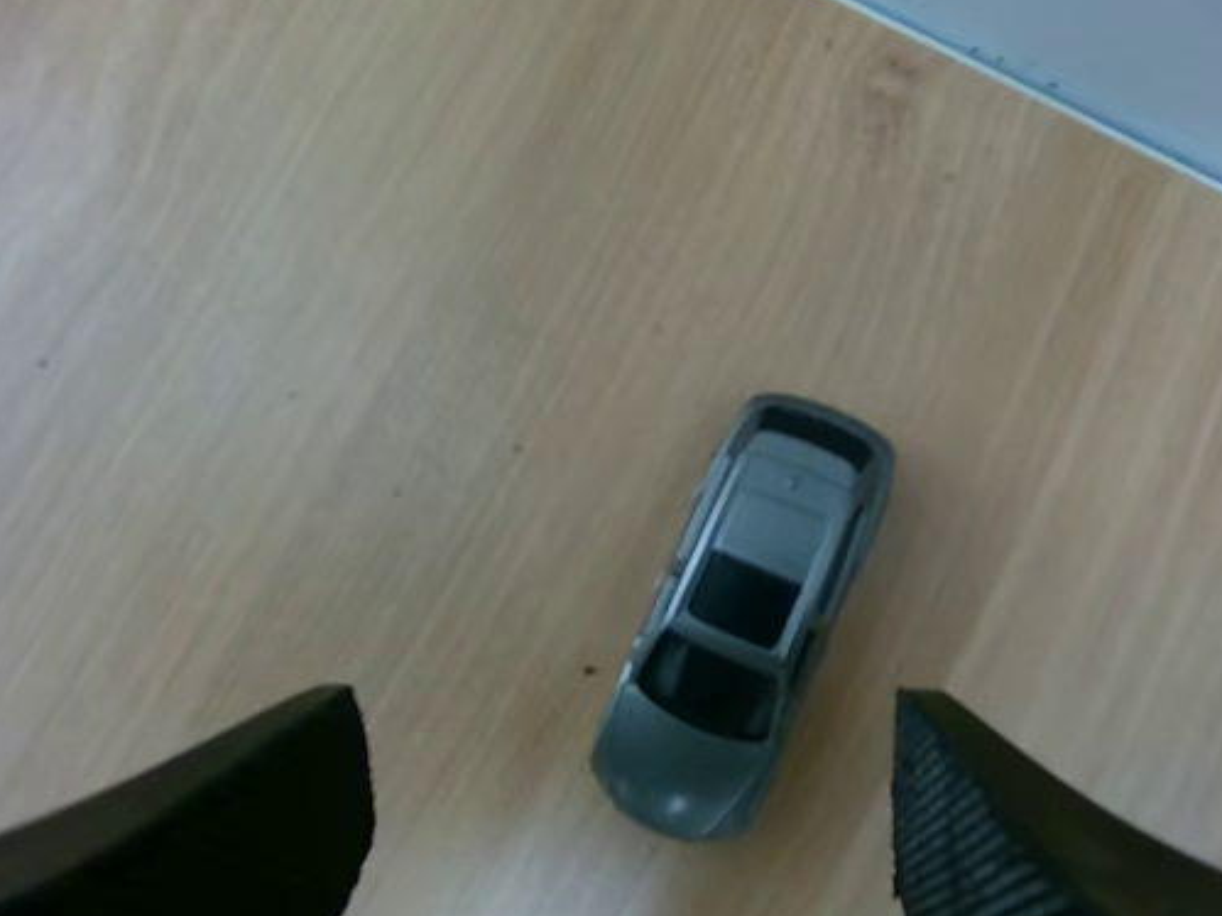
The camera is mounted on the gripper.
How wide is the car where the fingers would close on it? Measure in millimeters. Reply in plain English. The car: about 26 mm.
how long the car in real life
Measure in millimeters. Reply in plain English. 67 mm.
